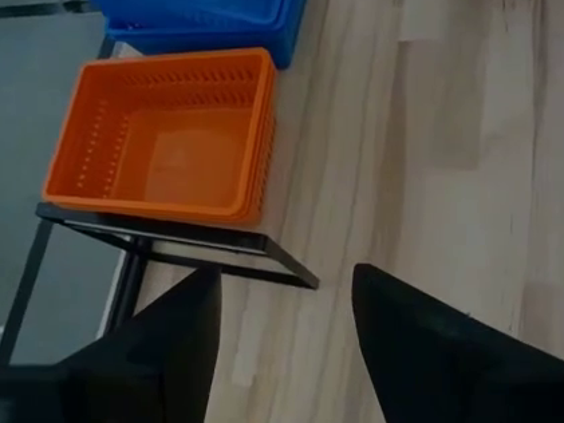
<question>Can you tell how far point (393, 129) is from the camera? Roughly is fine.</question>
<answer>47 cm</answer>
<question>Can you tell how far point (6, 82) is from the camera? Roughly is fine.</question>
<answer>193 cm</answer>
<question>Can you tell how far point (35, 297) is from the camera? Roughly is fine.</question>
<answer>150 cm</answer>
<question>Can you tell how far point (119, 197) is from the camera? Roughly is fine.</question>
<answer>34 cm</answer>
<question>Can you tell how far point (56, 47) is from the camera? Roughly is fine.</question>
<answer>191 cm</answer>
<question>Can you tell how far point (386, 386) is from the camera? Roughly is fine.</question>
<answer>9 cm</answer>
